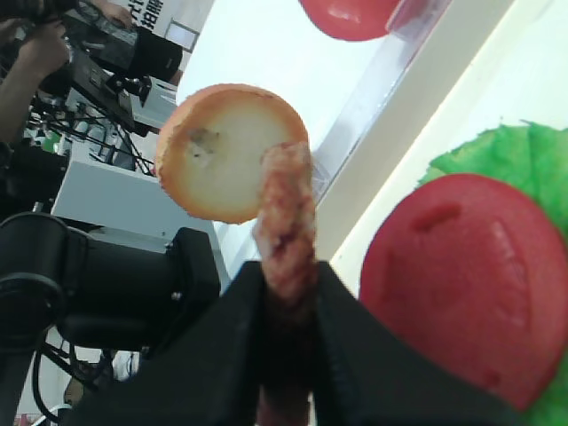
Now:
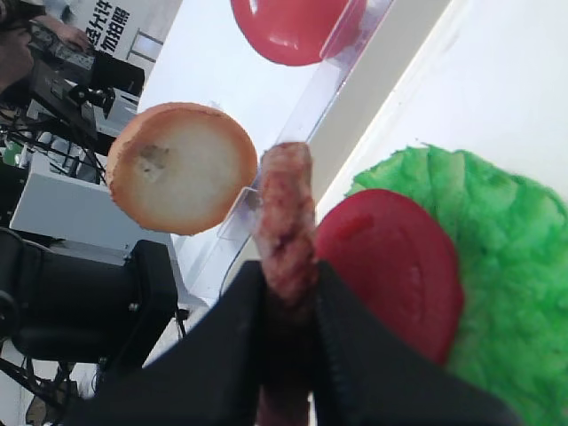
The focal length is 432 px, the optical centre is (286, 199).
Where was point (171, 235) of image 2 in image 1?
[214, 223]
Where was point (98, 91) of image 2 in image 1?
[135, 80]
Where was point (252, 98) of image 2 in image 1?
[300, 81]
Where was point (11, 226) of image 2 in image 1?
[53, 213]
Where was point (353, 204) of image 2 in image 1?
[432, 191]
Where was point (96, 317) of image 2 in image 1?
[139, 305]
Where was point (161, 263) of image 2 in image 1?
[203, 251]
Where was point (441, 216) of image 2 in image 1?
[547, 204]
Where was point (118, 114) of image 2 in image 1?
[154, 103]
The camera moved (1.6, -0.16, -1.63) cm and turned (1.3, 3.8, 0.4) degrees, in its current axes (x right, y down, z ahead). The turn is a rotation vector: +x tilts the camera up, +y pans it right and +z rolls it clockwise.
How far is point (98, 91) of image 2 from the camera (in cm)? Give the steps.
Same point in image 1: (135, 80)
Lens distortion: small
Corrected for the turn = (135, 80) rotated by (-1.3, -3.8, -0.4) degrees = (102, 89)
Parallax in x = 102 - 98 = 4 px, too small to triangulate
Estimated depth ≈ 113.6 cm
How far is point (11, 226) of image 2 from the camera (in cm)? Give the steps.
Same point in image 1: (53, 213)
Lens distortion: small
Corrected for the turn = (53, 213) rotated by (-1.3, -3.8, -0.4) degrees = (14, 225)
Parallax in x = 14 - 11 = 3 px, too small to triangulate
Estimated depth ≈ 82.4 cm
